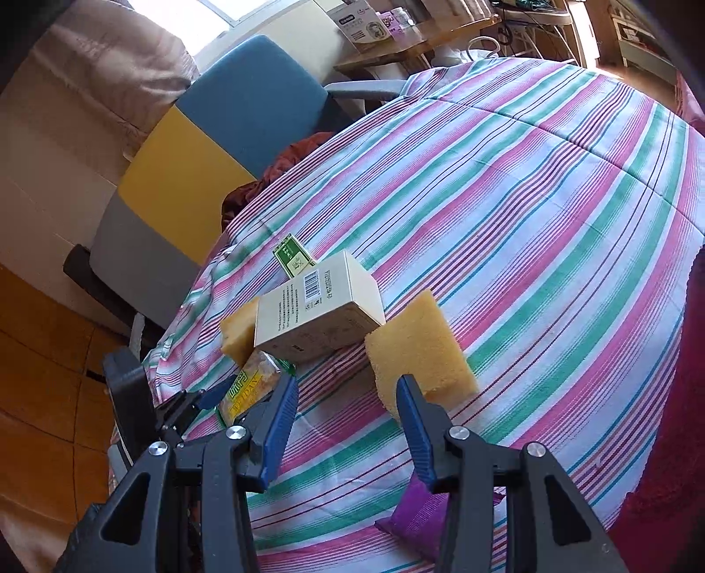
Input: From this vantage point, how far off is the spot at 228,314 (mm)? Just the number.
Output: 358
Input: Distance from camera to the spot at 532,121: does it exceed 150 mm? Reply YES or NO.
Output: YES
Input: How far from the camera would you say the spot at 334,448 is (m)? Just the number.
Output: 0.188
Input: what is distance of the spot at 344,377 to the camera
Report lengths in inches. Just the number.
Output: 8.4
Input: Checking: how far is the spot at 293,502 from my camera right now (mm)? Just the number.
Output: 181
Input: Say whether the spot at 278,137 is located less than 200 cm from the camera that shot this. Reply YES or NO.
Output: YES
